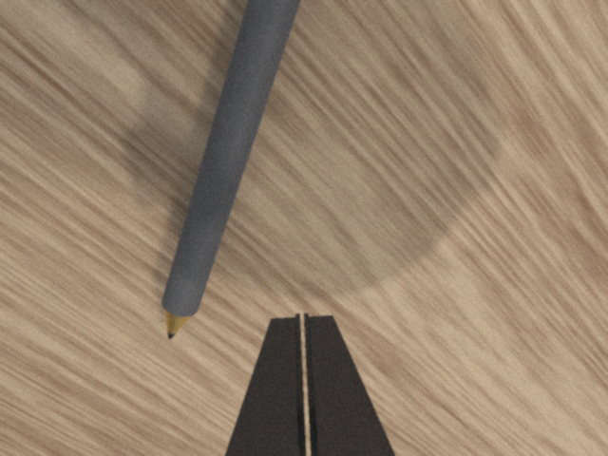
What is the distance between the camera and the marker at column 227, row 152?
about 11.4 cm
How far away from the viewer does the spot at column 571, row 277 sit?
about 14.6 cm
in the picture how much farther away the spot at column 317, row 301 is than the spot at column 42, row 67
about 3.4 cm
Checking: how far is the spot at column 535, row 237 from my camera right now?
about 13.9 cm
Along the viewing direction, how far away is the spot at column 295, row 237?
about 13.7 cm
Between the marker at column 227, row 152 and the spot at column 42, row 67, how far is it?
about 5.0 cm
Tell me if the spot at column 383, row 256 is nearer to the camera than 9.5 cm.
no
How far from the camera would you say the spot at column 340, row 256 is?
about 14.1 cm
